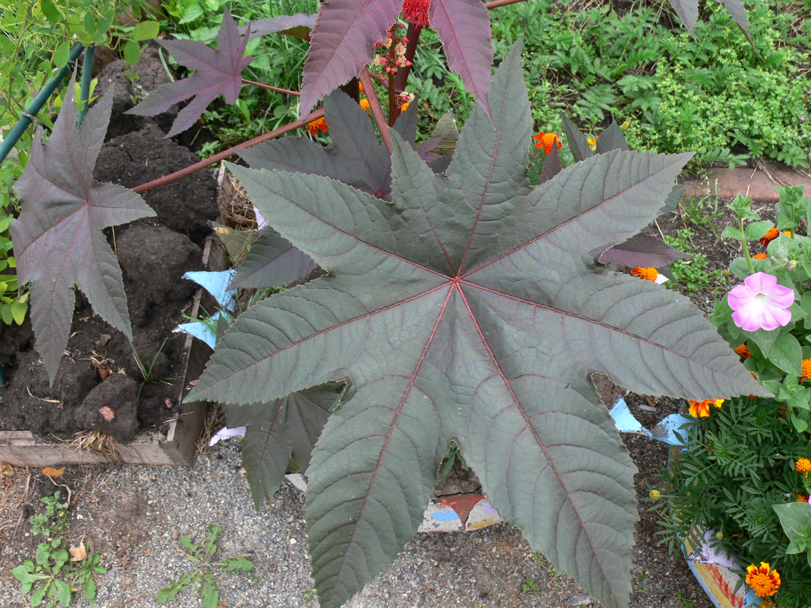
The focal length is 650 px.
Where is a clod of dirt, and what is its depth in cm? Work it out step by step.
Location: (155, 164)
Edge pixels: (109, 140), (212, 220)
Apparent size = sqrt((212 - 109)^2 + (220 - 140)^2) = 130 px
Physical size: about 16.7 cm
Distance = focal length * physical size / apparent size = 650 * 16.7 / 130 = 83.5 cm
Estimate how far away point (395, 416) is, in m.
0.447
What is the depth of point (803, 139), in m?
1.042
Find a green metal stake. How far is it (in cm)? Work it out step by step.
Location: (85, 83)
Edge pixels: (79, 127), (91, 44)
Apparent size = sqrt((91 - 79)^2 + (127 - 44)^2) = 84 px
Physical size: about 8.3 cm
Distance = focal length * physical size / apparent size = 650 * 8.3 / 84 = 64.2 cm
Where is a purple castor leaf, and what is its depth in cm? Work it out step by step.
Location: (70, 229)
Edge pixels: (53, 380), (72, 79)
Apparent size = sqrt((72 - 53)^2 + (380 - 79)^2) = 302 px
Physical size: about 25.4 cm
Distance = focal length * physical size / apparent size = 650 * 25.4 / 302 = 54.7 cm
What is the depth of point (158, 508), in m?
0.884
